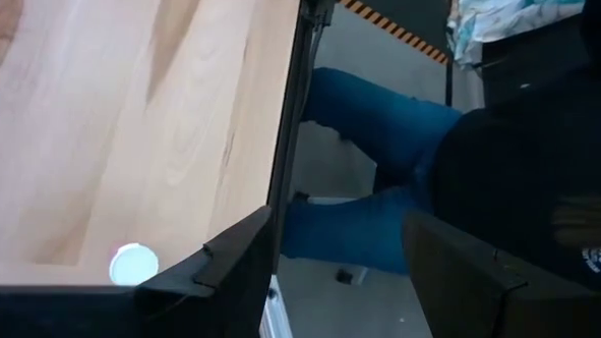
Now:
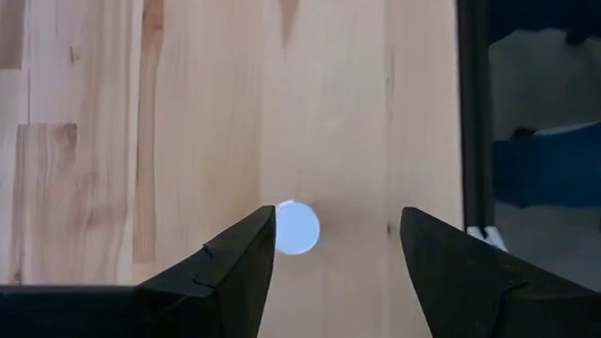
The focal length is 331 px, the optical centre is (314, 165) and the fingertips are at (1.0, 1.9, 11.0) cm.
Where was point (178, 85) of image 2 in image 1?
[16, 104]
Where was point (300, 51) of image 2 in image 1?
[160, 111]
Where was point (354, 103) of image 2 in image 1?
[195, 165]
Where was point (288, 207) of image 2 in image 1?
[132, 249]
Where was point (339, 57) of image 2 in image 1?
[191, 126]
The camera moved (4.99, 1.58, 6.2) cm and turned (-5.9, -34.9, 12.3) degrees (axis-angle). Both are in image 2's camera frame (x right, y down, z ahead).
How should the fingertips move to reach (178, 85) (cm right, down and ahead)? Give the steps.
Match in image 1: (16, 104)
Lens distortion: small
With the camera's turn undone = (16, 104) rotated by (5.9, 34.9, -12.3) degrees = (263, 119)
Disparity in x = 263 − 178 = 85 px
Pixels from centre = 263 − 314 = -51 px
Depth = (focal length × move right − pixels from centre × move ahead) / disparity = (331 × 4.99 − (-51) × 6.2) / 85 = (1651.69 − (-316.2)) / 85 = 1967.89 / 85 = 23.2 cm
Right of the camera = (x − centre x) × depth / focal length = (178 − 314) × 23.2 / 331 = -9.5 cm
Down from the camera = (y − centre y) × depth / focal length = (85 − 165) × 23.2 / 331 = -5.6 cm
Offset = (right, down, depth) − fingertips = (-9.5, -5.6, 23.2) − (1.0, 1.9, 11.0) = (-10.5, -7.5, 12.2) cm
Would closing now pinch that exact spot? no
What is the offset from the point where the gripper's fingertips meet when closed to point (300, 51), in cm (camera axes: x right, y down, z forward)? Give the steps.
Match in image 1: (160, 111)
Lens distortion: small
With the camera's turn undone = (160, 111) rotated by (5.9, 34.9, -12.3) degrees = (359, 92)
Disparity in x = 359 − 300 = 59 px
Pixels from centre = 359 − 314 = 45 px
Depth = (focal length × move right − pixels from centre × move ahead) / disparity = (331 × 4.99 − 45 × 6.2) / 59 = (1651.69 − 279) / 59 = 1372.69 / 59 = 23.3 cm
Right of the camera = (x − centre x) × depth / focal length = (300 − 314) × 23.3 / 331 = -1.0 cm
Down from the camera = (y − centre y) × depth / focal length = (51 − 165) × 23.3 / 331 = -8.0 cm
Offset = (right, down, depth) − fingertips = (-1.0, -8.0, 23.3) − (1.0, 1.9, 11.0) = (-2.0, -9.9, 12.3) cm
Would closing now pinch that exact spot? no
